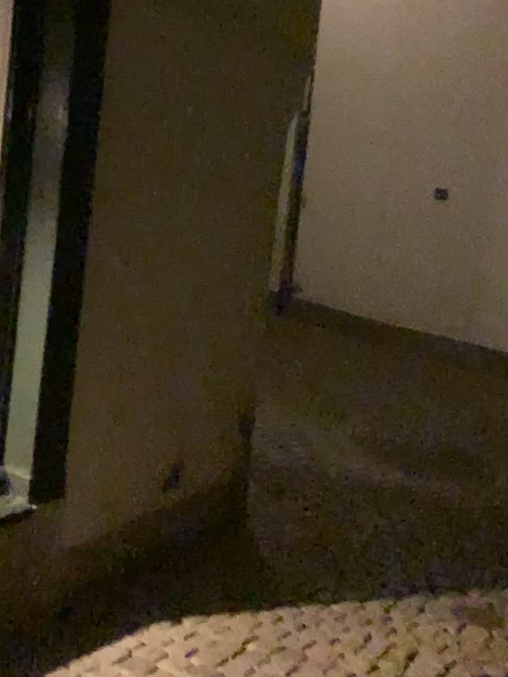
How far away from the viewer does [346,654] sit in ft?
13.7

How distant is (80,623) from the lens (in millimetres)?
4139

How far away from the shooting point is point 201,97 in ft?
15.0

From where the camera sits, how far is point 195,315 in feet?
15.6

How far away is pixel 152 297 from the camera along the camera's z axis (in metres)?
4.51

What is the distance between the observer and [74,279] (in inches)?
158
